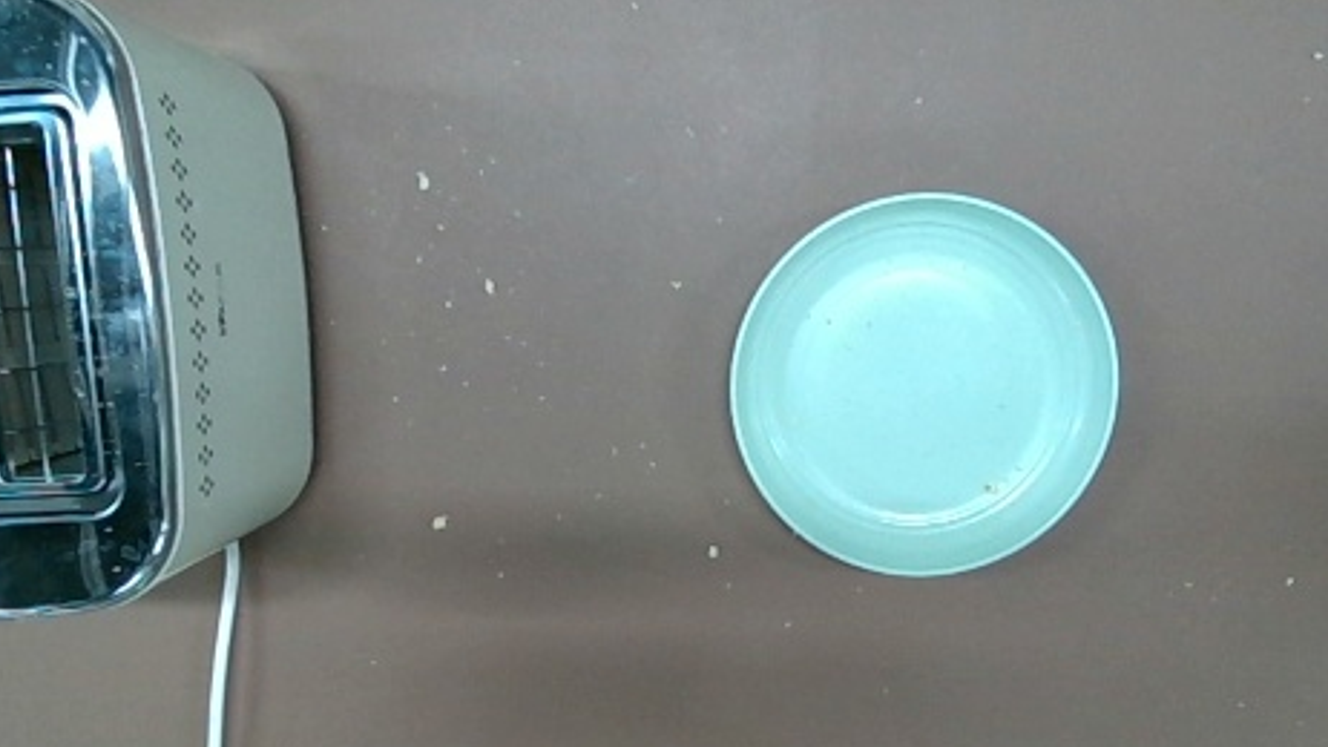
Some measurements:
Query: From the camera's own point of view, is the toaster toward its left or right?
Result: Left
Query: If you covered the half of the photo that does show the toaster, which half would stay visible, left or right?
Result: Right
